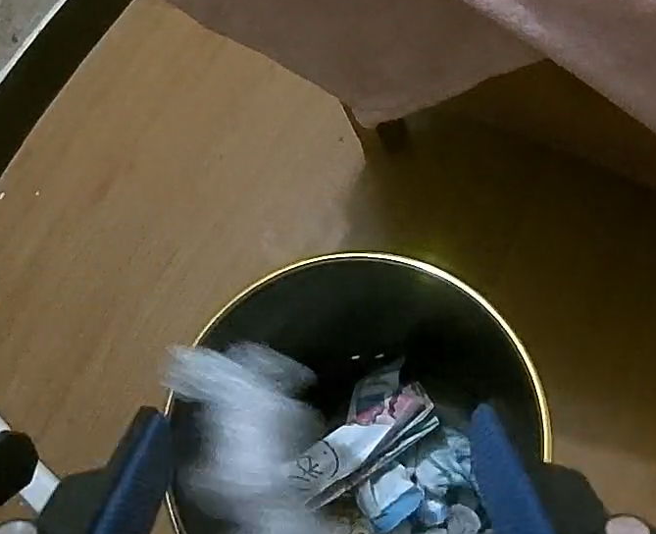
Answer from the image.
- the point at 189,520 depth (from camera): 35 centimetres
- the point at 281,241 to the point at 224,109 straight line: 23 centimetres
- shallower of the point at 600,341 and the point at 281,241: The point at 600,341
